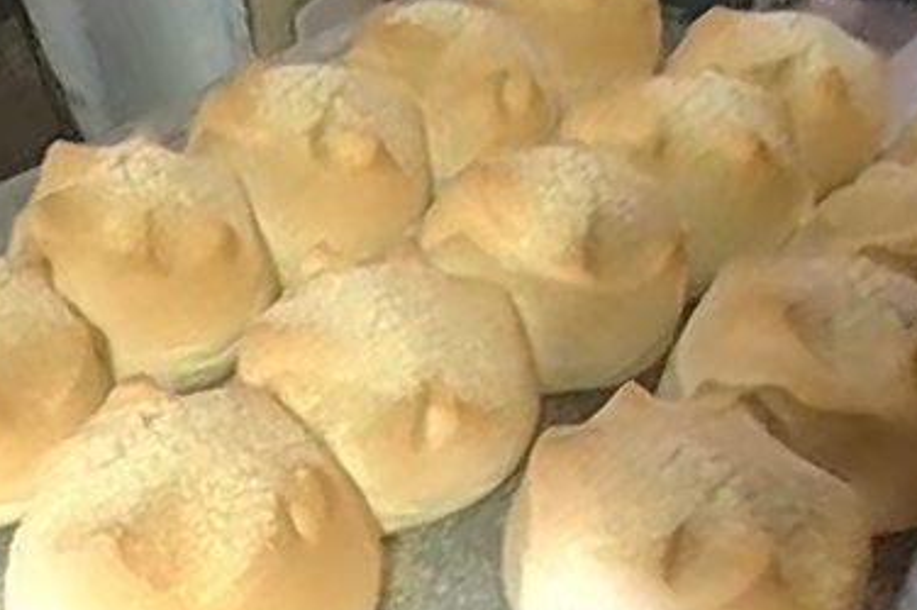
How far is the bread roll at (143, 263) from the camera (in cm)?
37.1
